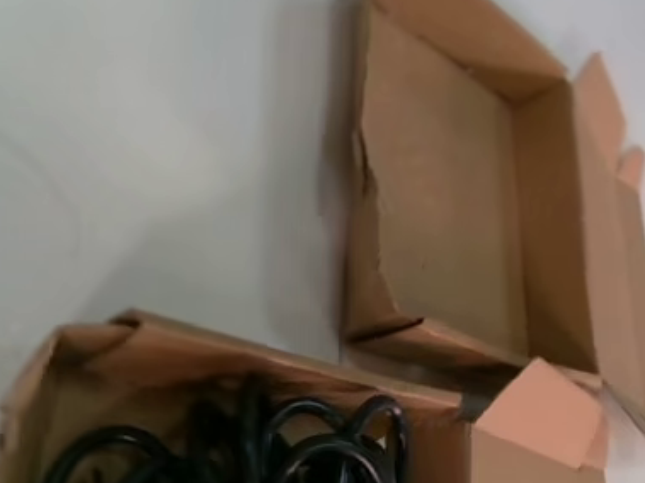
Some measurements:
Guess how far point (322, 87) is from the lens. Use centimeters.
40.1 centimeters from the camera.

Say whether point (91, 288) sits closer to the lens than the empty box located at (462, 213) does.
Yes

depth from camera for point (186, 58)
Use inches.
Around 13.6 inches.

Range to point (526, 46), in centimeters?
Looks like 46.9 centimeters.

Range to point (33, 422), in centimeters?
Around 22.2 centimeters.

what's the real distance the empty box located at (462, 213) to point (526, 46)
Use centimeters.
approx 13.0 centimeters

